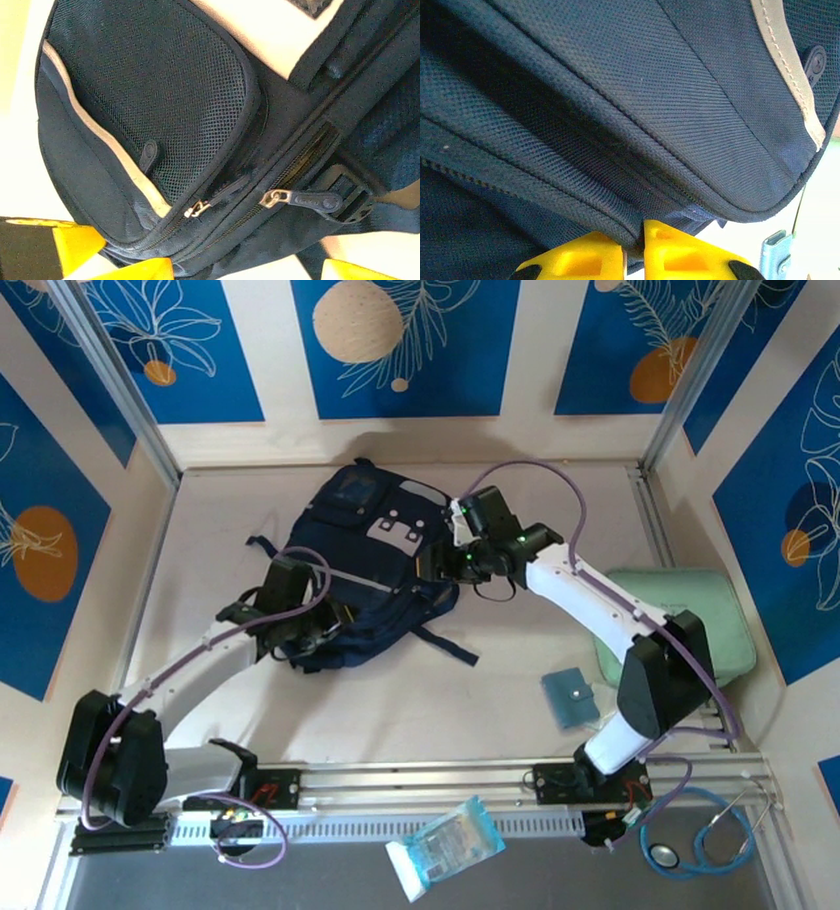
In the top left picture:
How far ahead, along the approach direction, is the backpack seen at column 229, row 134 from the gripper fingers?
8.9 centimeters.
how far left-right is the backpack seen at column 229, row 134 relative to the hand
Left 1.0 centimeters.
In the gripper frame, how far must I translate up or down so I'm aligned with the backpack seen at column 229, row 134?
Up 1.2 centimeters.
